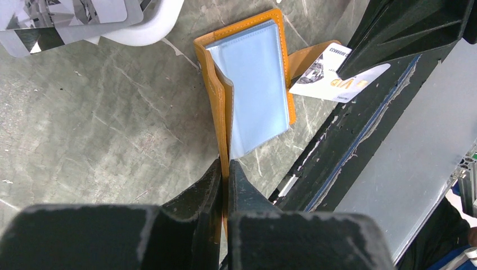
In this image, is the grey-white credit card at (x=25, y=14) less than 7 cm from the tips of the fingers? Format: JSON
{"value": false}
